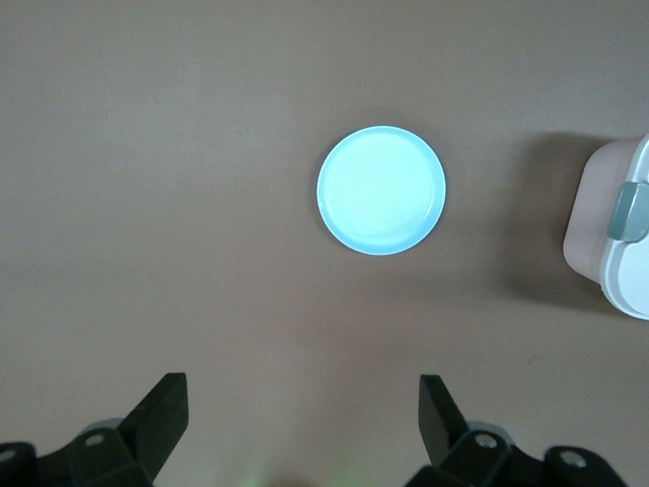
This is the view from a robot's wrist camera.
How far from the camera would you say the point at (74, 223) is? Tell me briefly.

Looks like 61.3 cm.

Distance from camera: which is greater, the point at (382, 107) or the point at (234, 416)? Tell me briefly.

It's the point at (234, 416).

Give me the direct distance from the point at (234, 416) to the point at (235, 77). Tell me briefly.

roughly 54.4 cm

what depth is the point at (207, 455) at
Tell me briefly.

I'd say 68.5 cm.

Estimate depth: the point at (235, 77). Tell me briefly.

I'd estimate 56.5 cm.

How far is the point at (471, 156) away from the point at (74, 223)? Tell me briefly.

The distance is about 61.8 cm.

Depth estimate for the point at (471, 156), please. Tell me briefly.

Depth: 57.6 cm.

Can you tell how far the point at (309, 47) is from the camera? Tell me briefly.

55.4 cm.

